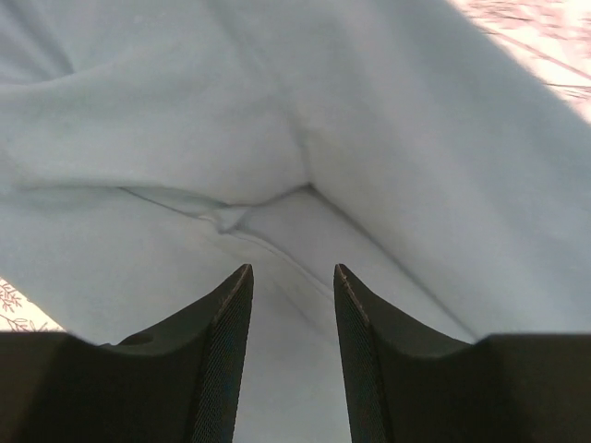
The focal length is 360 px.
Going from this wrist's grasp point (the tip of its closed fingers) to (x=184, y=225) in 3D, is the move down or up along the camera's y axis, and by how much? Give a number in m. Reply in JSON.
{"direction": "up", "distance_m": 0.019}

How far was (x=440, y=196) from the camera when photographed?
0.596 feet

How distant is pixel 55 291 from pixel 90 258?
30 mm

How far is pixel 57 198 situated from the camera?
0.206 m

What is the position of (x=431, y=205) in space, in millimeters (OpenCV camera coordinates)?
(69, -10, 183)

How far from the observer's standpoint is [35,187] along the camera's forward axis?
206 mm

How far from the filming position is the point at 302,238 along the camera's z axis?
0.192 metres

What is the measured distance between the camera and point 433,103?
0.178m

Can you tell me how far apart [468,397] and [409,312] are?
0.156 metres

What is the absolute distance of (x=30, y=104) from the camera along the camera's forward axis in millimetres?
199

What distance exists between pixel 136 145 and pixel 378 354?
178mm

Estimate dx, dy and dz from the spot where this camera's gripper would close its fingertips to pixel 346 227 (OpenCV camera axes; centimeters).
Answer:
(2.8, -1.8, 4.0)

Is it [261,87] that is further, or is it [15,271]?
[15,271]

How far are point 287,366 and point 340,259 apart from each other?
0.220ft

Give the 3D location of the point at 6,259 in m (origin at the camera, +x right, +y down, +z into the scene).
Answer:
(-0.169, 0.020, 0.210)

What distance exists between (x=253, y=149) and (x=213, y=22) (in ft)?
0.224

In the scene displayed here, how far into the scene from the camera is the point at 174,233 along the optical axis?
0.200 metres

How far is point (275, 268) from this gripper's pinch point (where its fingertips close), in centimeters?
4.8

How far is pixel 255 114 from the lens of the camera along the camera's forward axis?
189mm

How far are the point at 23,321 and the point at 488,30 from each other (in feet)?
0.996

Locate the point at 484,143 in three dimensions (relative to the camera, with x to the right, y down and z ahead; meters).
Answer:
(0.093, -0.040, 0.177)

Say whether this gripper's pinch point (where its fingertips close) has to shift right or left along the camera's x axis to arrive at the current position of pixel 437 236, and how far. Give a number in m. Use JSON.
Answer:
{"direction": "right", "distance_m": 0.073}

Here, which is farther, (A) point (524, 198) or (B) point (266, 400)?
(B) point (266, 400)

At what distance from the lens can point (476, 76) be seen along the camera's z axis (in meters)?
0.175

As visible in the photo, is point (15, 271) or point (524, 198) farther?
point (15, 271)
